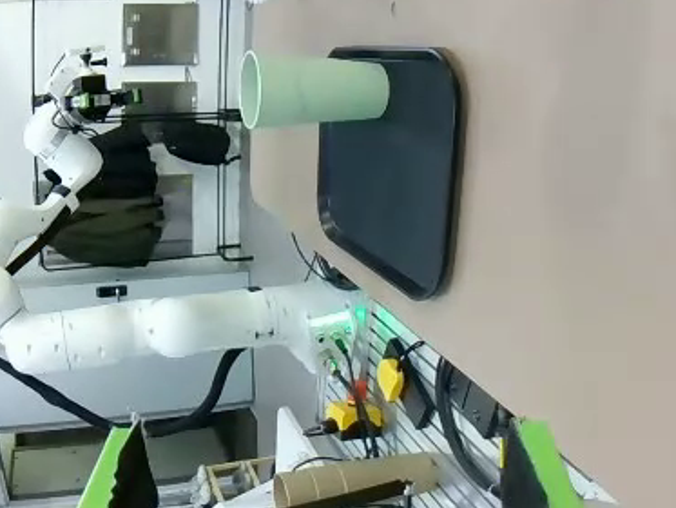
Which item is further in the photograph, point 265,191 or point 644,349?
point 265,191

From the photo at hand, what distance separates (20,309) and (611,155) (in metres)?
0.99

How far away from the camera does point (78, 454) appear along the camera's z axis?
5098mm

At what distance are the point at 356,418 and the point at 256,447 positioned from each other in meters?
3.97

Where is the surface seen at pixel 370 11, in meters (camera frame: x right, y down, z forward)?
(0.042, -0.297, 0.768)

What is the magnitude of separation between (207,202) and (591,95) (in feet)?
13.61

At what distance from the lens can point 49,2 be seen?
3.71m

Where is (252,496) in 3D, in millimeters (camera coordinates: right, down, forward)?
(-181, 524, 1344)

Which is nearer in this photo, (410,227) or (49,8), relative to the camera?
(410,227)

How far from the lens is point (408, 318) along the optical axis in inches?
29.28

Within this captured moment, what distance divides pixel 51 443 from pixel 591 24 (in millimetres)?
5581

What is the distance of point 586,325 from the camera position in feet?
1.57

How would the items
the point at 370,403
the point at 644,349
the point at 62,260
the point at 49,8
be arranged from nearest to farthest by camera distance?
the point at 644,349
the point at 370,403
the point at 49,8
the point at 62,260

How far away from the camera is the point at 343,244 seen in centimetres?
87.1

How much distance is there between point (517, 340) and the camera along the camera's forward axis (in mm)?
558

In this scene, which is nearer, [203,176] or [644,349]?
[644,349]

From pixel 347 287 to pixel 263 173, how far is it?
0.884 feet

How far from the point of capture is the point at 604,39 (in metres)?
0.43

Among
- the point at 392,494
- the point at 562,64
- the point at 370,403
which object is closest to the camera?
the point at 562,64

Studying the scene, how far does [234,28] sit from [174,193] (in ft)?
3.93

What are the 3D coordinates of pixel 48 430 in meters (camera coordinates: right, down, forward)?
(-2.226, 1.368, 4.579)

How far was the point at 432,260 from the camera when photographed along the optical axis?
680mm

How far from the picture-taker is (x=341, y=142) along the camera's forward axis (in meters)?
0.87
